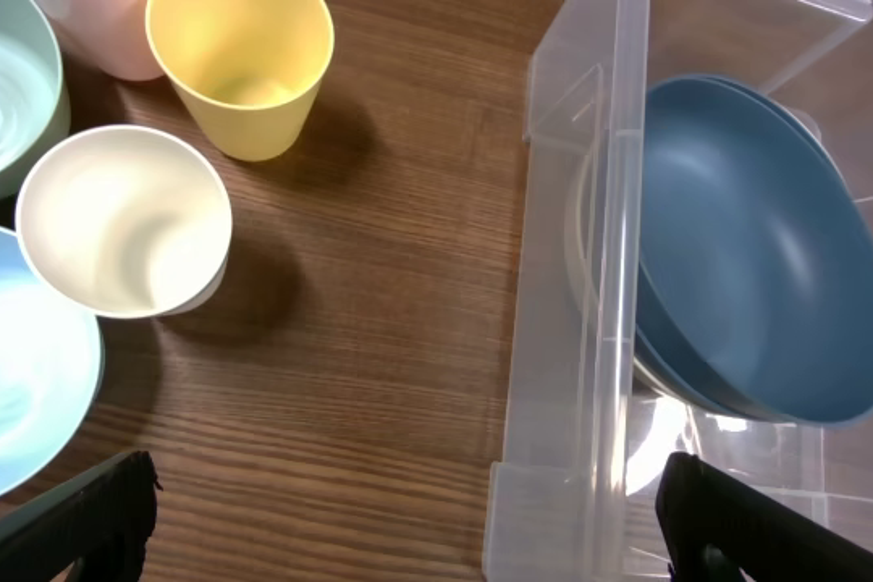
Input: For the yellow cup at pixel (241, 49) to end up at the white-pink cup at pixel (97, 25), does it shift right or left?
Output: Left.
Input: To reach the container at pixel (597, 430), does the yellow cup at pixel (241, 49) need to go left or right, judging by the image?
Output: Right.
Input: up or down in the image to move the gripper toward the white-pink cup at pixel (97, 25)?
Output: Up.
